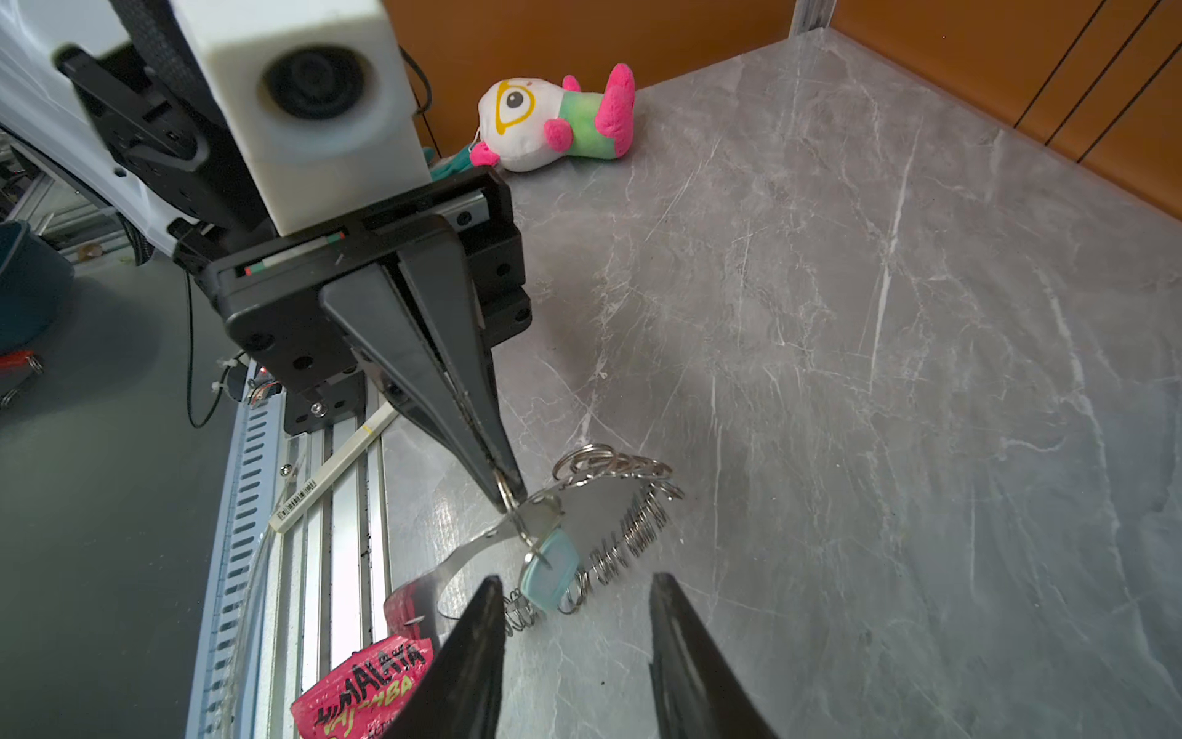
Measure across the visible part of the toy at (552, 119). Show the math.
Real span: about 17.6 cm
Edges: (479, 130), (632, 109)
Span in the image = sqrt((632 - 479)^2 + (130 - 109)^2) = 154 px
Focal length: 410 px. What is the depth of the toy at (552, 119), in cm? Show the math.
Depth = focal length * real span / span in the image = 410 * 17.6 / 154 = 46.9 cm
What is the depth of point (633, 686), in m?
0.24
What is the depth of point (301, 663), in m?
0.27
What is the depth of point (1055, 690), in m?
0.22
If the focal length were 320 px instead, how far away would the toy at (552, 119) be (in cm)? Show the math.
Depth = focal length * real span / span in the image = 320 * 17.6 / 154 = 36.6 cm
